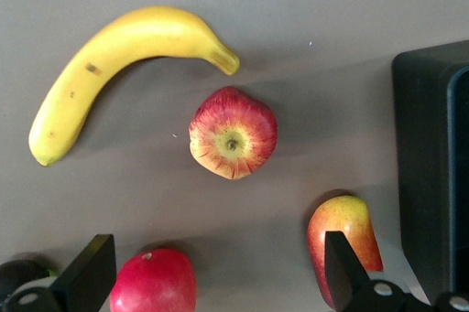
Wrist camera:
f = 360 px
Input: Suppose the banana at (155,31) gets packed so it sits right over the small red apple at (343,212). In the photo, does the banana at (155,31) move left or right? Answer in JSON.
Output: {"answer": "right"}
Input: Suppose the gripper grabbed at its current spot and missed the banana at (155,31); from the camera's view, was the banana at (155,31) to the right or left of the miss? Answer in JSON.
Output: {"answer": "left"}
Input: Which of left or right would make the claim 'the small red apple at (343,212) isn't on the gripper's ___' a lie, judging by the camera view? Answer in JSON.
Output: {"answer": "right"}
